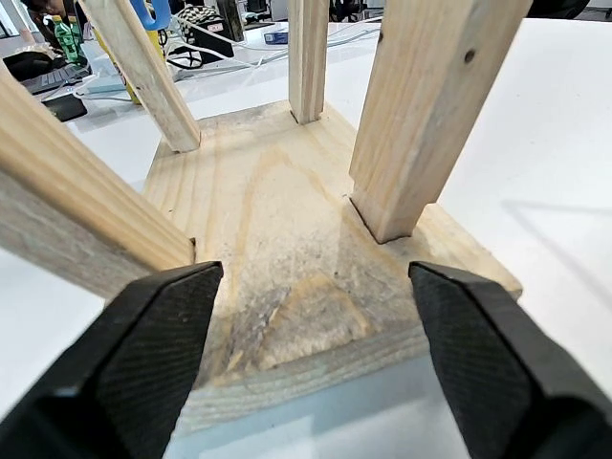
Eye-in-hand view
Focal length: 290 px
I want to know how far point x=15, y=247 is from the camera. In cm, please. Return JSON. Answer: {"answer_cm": 7.4}
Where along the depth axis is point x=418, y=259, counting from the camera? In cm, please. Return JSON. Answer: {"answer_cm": 11.9}
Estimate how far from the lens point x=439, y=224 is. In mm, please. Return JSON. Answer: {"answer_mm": 139}
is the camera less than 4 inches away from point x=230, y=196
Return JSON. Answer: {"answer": false}
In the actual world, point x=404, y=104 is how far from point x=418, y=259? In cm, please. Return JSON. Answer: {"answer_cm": 5.8}
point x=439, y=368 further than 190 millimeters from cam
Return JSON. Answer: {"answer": false}
